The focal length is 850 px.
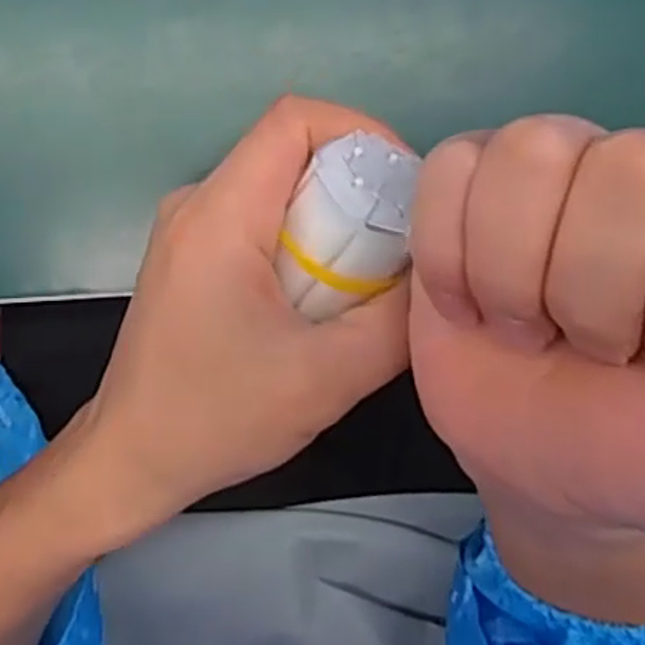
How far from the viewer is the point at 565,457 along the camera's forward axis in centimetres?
21.7

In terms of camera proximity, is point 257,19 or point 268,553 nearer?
point 257,19

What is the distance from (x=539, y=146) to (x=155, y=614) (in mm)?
345

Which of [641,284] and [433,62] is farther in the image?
[433,62]

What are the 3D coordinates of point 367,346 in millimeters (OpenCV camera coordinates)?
(11, 6, 243)

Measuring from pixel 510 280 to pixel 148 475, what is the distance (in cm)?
12.5

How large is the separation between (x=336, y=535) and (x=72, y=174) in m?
0.249

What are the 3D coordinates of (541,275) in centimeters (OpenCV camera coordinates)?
(4.4, -1.0, 18.6)

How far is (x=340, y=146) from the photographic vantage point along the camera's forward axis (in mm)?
233

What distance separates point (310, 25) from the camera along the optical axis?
0.310 metres

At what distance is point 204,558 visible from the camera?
46.4cm

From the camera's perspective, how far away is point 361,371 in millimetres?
243

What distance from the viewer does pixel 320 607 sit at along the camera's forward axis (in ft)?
1.451

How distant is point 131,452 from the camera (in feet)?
0.826

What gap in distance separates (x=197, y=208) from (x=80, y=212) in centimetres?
10.5

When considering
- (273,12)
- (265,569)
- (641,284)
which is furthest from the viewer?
(265,569)

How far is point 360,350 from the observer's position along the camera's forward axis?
24.2 centimetres

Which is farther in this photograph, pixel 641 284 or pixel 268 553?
pixel 268 553

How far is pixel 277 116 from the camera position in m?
0.240

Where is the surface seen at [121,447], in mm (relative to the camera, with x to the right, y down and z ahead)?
(-61, 37, 253)

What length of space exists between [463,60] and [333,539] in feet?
0.854

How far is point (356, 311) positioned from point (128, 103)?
13.1 centimetres

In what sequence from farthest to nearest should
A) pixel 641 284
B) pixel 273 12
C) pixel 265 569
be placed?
pixel 265 569 > pixel 273 12 > pixel 641 284
